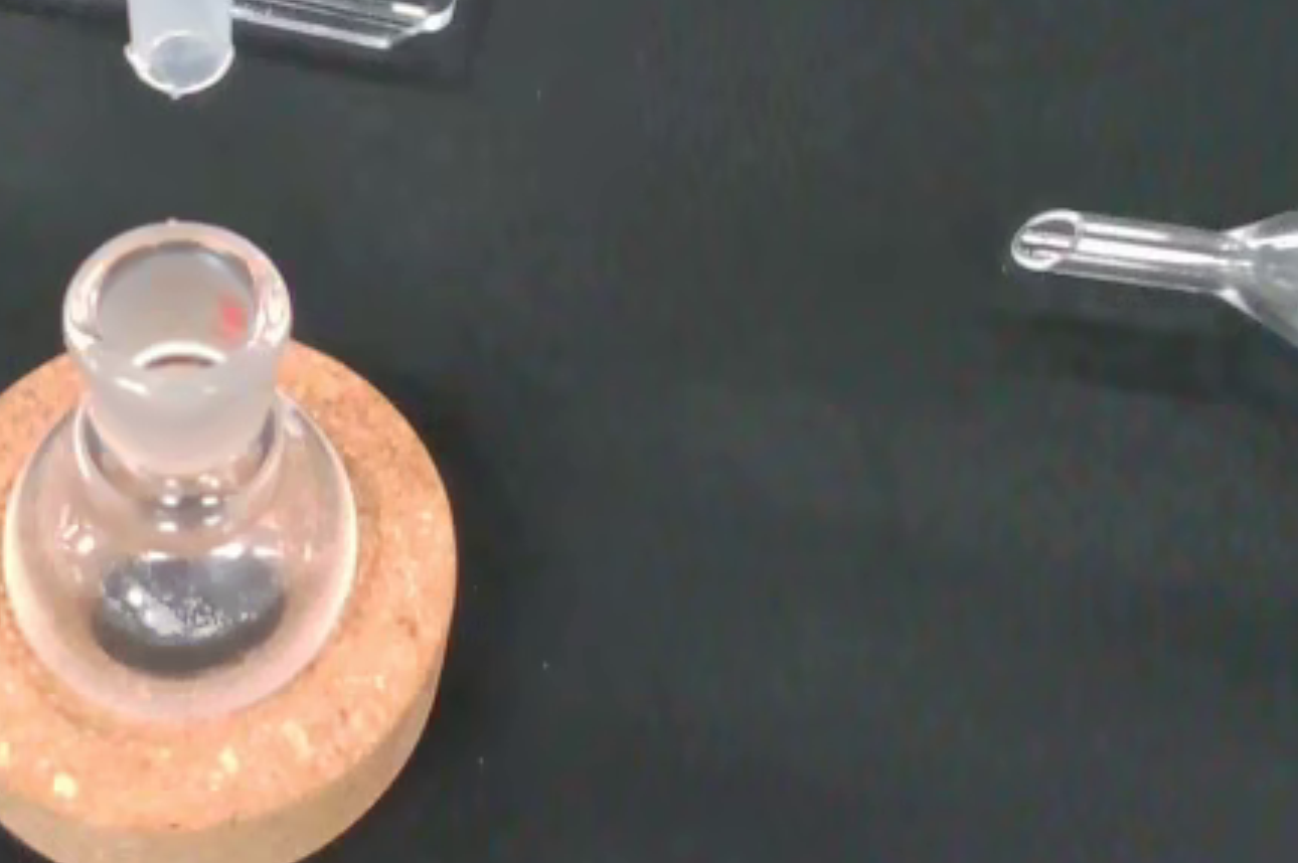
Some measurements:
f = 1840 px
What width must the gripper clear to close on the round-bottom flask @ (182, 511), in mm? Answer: 45 mm
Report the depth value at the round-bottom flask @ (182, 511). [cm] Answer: 24.8 cm
